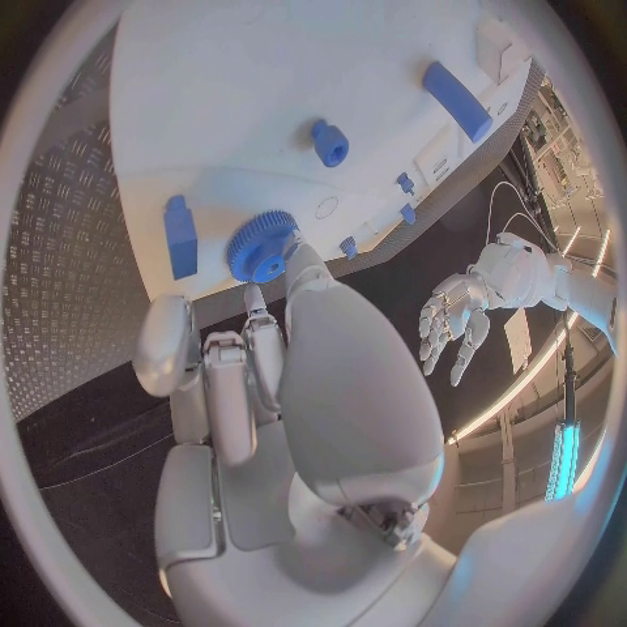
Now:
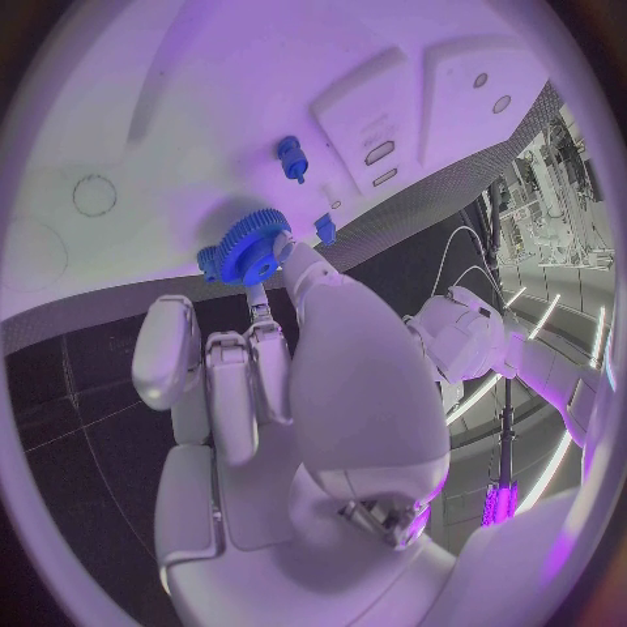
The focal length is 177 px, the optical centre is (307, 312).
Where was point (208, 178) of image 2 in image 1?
[368, 197]
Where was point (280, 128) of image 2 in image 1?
[401, 170]
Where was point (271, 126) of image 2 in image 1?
[398, 170]
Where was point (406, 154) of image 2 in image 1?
[453, 159]
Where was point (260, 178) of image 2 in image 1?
[386, 193]
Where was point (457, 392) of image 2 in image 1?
[525, 348]
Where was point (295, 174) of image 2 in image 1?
[409, 191]
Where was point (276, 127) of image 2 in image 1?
[399, 170]
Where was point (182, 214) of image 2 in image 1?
[349, 217]
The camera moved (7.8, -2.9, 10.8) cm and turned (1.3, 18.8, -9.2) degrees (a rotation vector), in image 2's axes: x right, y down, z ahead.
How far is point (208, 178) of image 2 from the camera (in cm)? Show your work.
Match in image 1: (368, 197)
Lens distortion: too large to triangulate
Estimated depth ≈ 7.8 cm
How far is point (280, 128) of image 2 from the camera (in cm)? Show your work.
Match in image 1: (401, 170)
Lens distortion: too large to triangulate
Estimated depth ≈ 7.2 cm
